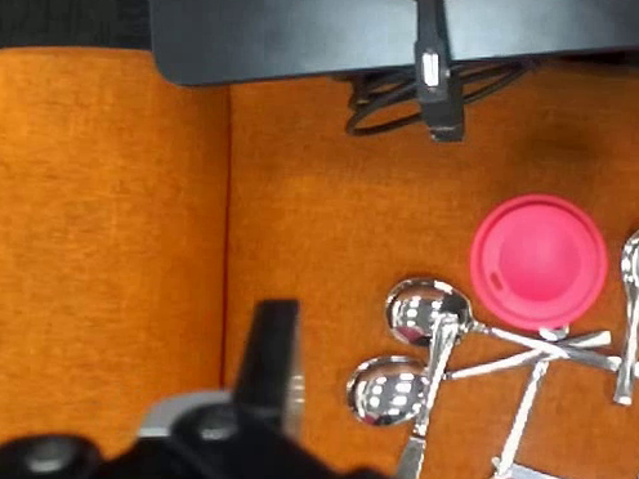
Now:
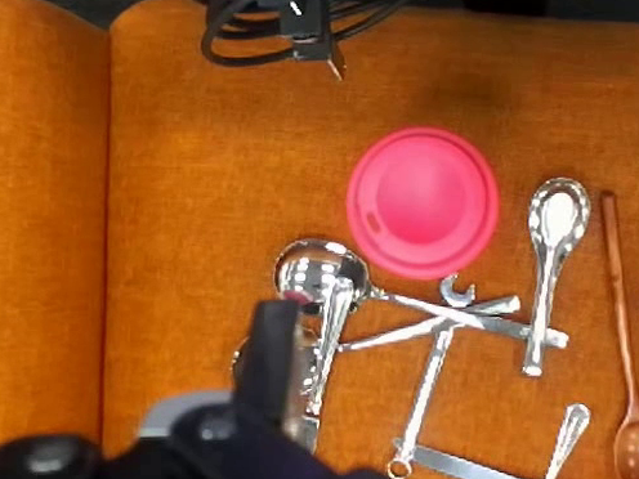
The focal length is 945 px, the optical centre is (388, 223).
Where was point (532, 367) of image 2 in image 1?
[622, 396]
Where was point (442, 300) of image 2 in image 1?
[538, 335]
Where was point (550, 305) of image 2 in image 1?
out of view
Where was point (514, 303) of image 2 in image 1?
[605, 338]
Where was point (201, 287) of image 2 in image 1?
[318, 319]
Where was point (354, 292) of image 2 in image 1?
[459, 326]
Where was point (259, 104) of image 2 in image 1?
[370, 153]
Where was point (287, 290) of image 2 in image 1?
[400, 324]
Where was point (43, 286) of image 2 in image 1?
[180, 320]
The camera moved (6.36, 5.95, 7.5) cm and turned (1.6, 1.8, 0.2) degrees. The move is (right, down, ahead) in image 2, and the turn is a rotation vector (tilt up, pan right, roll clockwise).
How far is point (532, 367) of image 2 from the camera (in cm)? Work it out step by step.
In image 1: (622, 396)
Lens distortion: small
Corrected for the turn = (622, 396) rotated by (-1.6, -1.8, -0.2) degrees = (593, 421)
Shift in x = 593 − 532 = 61 px
Pixels from centre = 593 − 388 = 205 px
Depth = (focal length × move right − pixels from centre × move ahead) / shift = (945 × 6.36 − 205 × 7.5) / 61 = (6010.2 − 1537.5) / 61 = 4472.7 / 61 = 73.3 cm
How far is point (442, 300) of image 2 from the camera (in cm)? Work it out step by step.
In image 1: (538, 335)
Lens distortion: small
Corrected for the turn = (538, 335) rotated by (-1.6, -1.8, -0.2) degrees = (509, 361)
Shift in x = 509 − 442 = 67 px
Pixels from centre = 509 − 388 = 121 px
Depth = (focal length × move right − pixels from centre × move ahead) / shift = (945 × 6.36 − 121 × 7.5) / 67 = (6010.2 − 907.5) / 67 = 5102.7 / 67 = 76.2 cm
